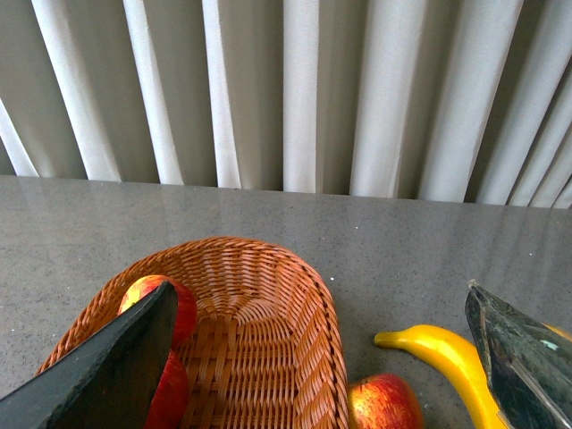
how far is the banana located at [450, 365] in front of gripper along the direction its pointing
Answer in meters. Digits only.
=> 0.145
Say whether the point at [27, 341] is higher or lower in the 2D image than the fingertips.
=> lower
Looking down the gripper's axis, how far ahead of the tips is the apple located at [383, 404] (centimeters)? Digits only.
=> 7.7
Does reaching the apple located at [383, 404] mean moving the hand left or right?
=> right
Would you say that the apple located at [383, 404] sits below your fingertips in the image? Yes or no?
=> yes
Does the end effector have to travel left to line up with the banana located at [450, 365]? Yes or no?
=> no
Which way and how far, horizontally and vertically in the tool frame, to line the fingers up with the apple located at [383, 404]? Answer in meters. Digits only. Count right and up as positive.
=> (0.062, -0.173)
